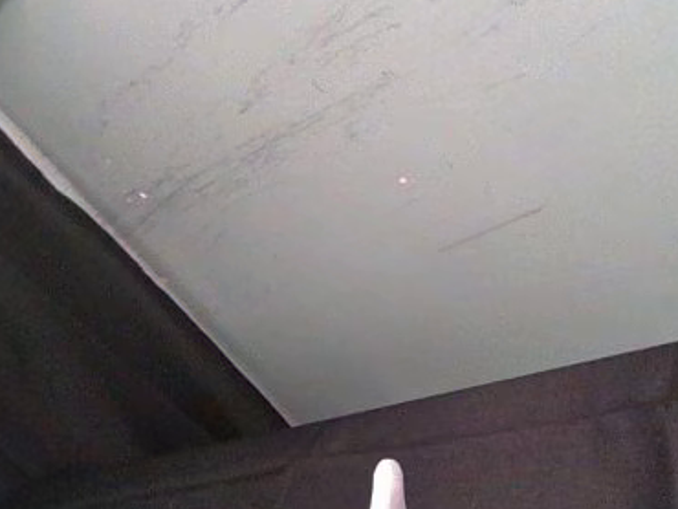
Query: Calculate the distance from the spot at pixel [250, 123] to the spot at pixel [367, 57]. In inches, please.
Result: about 6.4 inches
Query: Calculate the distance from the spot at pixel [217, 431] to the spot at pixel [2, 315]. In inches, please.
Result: about 13.6 inches
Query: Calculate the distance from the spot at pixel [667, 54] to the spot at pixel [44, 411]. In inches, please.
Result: about 33.3 inches
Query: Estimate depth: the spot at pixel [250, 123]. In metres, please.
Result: about 0.800 metres
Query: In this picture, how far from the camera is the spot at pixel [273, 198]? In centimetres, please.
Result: about 85.5 centimetres
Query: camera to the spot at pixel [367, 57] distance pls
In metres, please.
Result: about 0.706 metres
